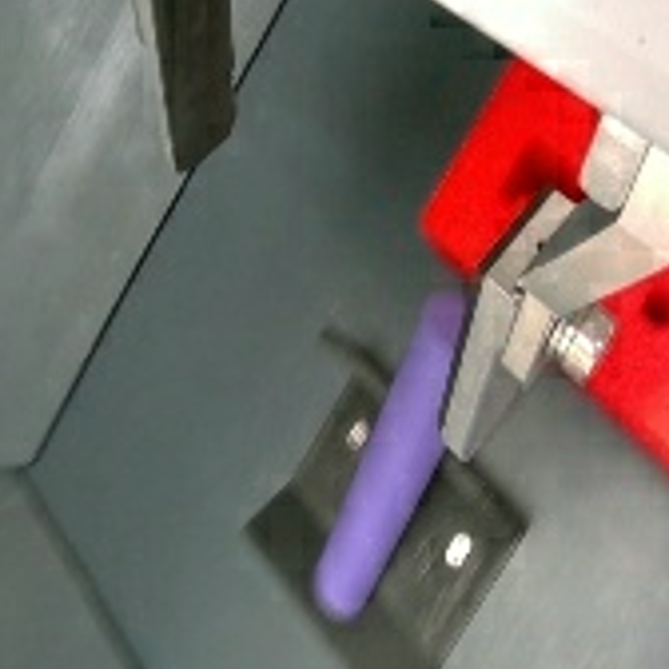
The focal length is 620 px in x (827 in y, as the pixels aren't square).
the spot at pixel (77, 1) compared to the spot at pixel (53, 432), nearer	the spot at pixel (77, 1)
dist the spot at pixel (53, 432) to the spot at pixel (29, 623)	11.0 centimetres
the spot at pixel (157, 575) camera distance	41.7 centimetres
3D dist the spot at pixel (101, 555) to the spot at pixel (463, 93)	34.0 centimetres
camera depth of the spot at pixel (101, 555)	43.5 centimetres
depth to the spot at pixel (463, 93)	38.8 centimetres
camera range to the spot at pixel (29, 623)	40.9 centimetres
